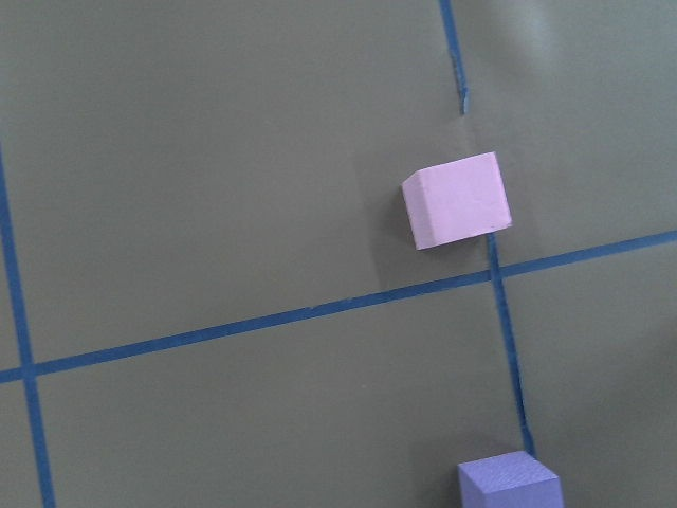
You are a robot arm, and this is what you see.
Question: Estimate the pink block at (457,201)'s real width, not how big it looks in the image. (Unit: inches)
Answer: 3.2 inches.

